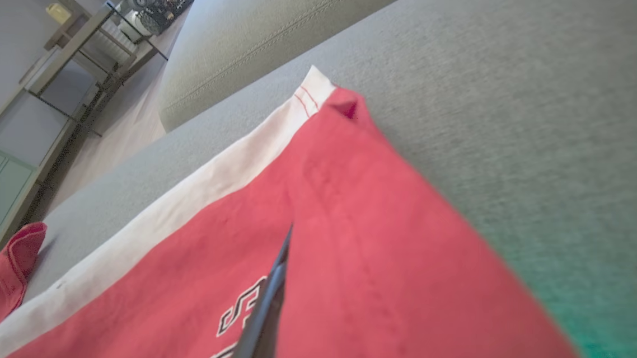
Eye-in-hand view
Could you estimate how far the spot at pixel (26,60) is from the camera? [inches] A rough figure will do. The spot at pixel (26,60) sits about 84 in away.
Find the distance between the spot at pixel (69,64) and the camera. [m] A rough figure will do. About 2.09 m from the camera.
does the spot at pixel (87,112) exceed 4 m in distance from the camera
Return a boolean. false
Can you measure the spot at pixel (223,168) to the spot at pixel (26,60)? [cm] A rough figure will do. Just about 325 cm.
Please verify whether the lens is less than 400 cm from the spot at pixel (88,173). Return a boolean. true
